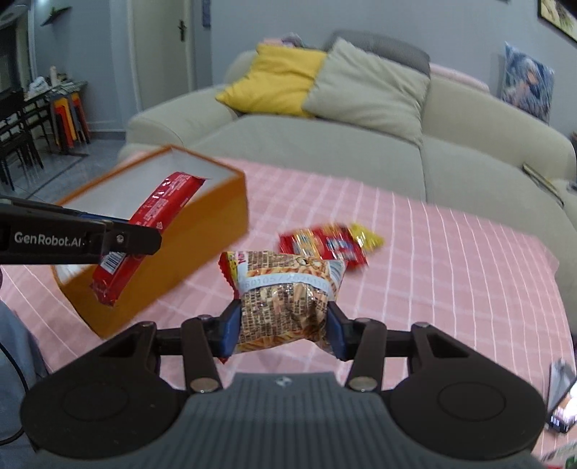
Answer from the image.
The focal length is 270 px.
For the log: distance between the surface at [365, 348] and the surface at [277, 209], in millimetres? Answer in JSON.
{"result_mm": 453}

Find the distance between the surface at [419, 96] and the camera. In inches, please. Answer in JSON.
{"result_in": 34.8}

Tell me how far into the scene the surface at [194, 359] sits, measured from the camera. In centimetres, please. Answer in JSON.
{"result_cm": 6.8}

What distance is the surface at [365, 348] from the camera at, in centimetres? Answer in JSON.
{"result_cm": 7.6}

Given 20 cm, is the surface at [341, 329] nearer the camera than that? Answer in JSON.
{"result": true}

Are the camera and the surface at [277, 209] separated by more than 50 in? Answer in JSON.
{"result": false}

